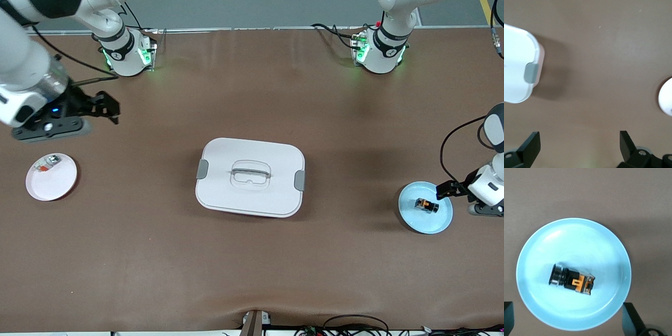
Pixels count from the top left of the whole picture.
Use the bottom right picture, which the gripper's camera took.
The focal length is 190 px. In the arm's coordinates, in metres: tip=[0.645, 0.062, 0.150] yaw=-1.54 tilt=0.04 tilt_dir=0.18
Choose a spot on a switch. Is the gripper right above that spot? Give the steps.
Switch: pixel (573, 279)
Going straight down, the gripper lands at: (573, 280)
Offset right in the image: about 0.000 m
Offset up in the image: about 0.001 m
Image right, in the arm's axes = (cos(yaw), sin(yaw)) = (cos(-1.54), sin(-1.54)) = (0.031, -1.000)
Image up, in the arm's axes = (-sin(yaw), cos(yaw)) = (1.000, 0.031)
Move = offset right * image right + offset up * image up = 0.000 * (0.031, -1.000) + 0.001 * (1.000, 0.031) = (0.001, 0.000) m
Target = tip + move = (0.645, 0.062) + (0.001, 0.000) = (0.646, 0.062) m
Distance to move = sqrt(0.001^2 + 0.000^2) = 0.001 m
Lined up (within 0.02 m)? 0.001 < 0.02, so yes
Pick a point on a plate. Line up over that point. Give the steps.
Plate: pixel (569, 246)
Going straight down, the gripper lands at: (573, 280)
Offset right in the image: about -0.007 m
Offset up in the image: about 0.050 m
Image right, in the arm's axes = (cos(yaw), sin(yaw)) = (cos(-1.54), sin(-1.54)) = (0.031, -1.000)
Image up, in the arm's axes = (-sin(yaw), cos(yaw)) = (1.000, 0.031)
Move = offset right * image right + offset up * image up = -0.007 * (0.031, -1.000) + 0.050 * (1.000, 0.031) = (0.050, 0.009) m
Target = tip + move = (0.645, 0.062) + (0.050, 0.009) = (0.695, 0.071) m
Distance to move = sqrt(0.050^2 + 0.009^2) = 0.051 m
Lined up already (within 0.02 m)? 0.051 >= 0.02, so no
